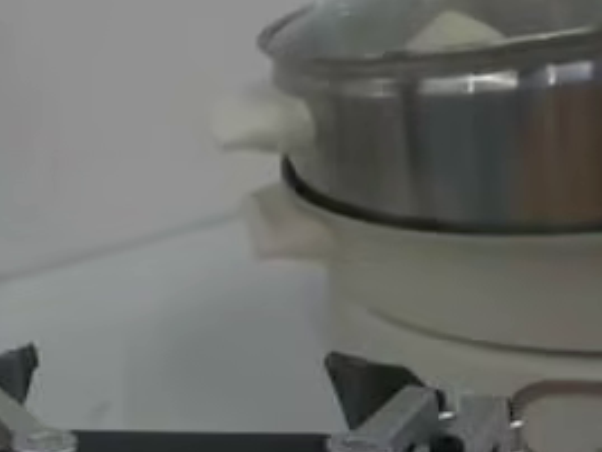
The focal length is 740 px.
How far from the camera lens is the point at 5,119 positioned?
651 millimetres

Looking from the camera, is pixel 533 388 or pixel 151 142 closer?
pixel 533 388

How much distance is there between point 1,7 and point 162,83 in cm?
16.2

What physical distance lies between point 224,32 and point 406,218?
40.8 cm

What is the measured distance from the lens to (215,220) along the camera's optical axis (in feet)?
2.402

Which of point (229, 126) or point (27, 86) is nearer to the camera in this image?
point (229, 126)

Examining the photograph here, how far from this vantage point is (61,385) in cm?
51.7

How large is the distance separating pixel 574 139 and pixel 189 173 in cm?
48.4

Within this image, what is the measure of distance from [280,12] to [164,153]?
17.0cm

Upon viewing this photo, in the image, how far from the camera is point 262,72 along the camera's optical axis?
0.692 metres

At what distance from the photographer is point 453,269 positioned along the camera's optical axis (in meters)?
0.316

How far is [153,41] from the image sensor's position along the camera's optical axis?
0.658m

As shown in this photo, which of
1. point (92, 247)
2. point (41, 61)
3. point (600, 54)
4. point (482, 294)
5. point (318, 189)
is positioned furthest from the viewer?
point (92, 247)

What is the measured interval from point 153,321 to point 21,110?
0.243 metres

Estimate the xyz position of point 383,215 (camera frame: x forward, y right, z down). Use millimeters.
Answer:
(326, 33, -5)

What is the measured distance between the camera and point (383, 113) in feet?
0.984

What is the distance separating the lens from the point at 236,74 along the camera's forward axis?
2.254 feet

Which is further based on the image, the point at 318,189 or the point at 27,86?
the point at 27,86

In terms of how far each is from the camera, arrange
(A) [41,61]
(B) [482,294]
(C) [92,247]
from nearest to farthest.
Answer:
(B) [482,294] → (A) [41,61] → (C) [92,247]

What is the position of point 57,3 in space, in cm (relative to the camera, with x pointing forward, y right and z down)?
(62.6, -21.9, -20.1)

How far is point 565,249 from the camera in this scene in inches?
11.31

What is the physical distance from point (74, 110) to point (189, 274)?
0.189 meters

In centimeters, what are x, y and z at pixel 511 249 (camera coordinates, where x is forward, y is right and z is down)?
(29.6, 7.6, 0.8)
